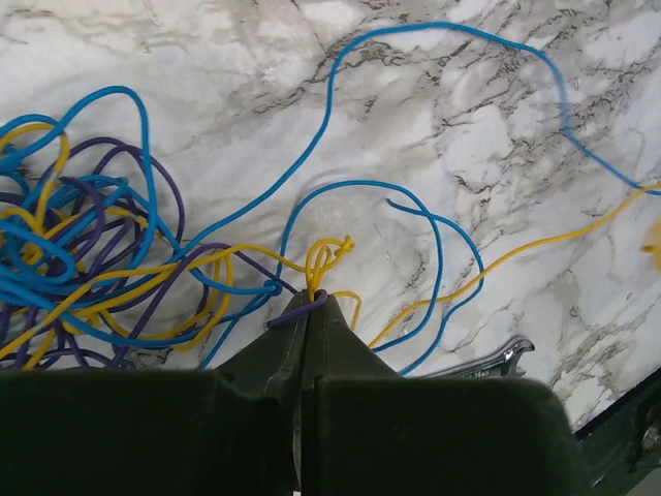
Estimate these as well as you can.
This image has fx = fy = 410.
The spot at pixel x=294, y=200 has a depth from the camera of 6 inches.
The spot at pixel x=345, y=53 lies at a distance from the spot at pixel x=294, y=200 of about 2 inches.
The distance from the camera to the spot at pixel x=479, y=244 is 8 inches.
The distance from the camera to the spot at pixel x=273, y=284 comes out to 6 inches.
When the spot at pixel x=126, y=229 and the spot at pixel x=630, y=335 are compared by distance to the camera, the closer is the spot at pixel x=126, y=229.
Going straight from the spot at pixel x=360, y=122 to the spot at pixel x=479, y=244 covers 4 inches.
